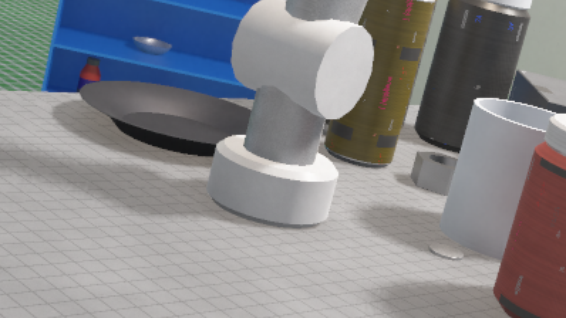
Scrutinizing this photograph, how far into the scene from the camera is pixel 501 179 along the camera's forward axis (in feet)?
2.457

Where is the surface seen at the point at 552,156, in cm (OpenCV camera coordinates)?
(14.2, -0.1, 63.7)

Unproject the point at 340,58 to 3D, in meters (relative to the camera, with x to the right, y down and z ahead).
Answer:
(0.033, -0.058, 0.700)

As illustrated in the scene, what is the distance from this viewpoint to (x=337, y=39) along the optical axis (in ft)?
2.264

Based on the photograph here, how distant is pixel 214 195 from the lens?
728 mm

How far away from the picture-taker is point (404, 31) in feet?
2.858

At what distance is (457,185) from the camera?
0.777m

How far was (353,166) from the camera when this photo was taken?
35.20 inches

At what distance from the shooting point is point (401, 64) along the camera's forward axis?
87.9cm

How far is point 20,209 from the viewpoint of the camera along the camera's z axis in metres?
0.648

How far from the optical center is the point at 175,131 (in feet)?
2.808
